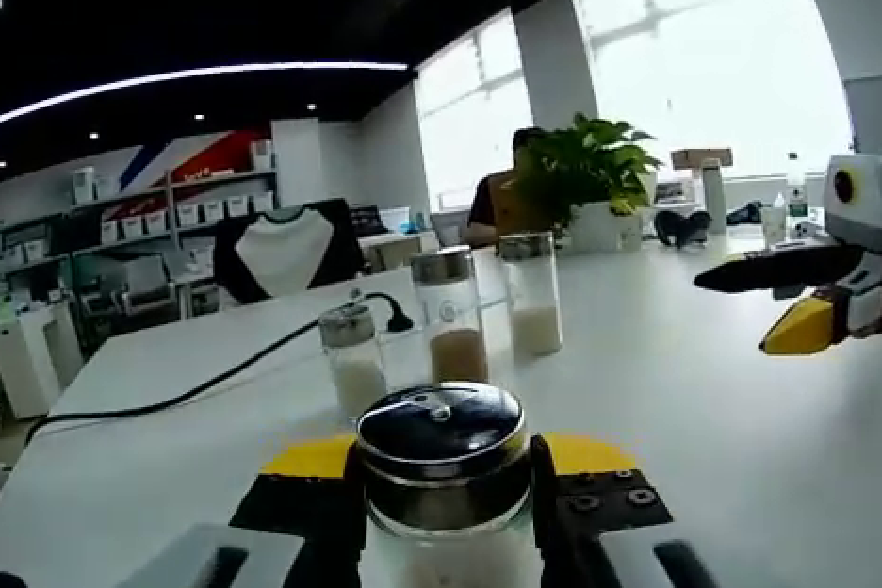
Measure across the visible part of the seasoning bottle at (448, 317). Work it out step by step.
Physical span: about 4.4 cm
Opposite edges: (425, 321), (479, 312)
Span in the image = sqrt((479 - 425)^2 + (321 - 312)^2) = 55 px
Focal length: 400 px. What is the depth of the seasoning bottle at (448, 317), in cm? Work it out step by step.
Distance = focal length * physical span / span in the image = 400 * 4.4 / 55 = 32.0 cm
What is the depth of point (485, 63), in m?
3.62
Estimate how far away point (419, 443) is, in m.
0.09
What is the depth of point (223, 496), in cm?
21.3
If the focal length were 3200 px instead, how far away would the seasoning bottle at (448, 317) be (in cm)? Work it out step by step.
Distance = focal length * physical span / span in the image = 3200 * 4.4 / 55 = 256.0 cm
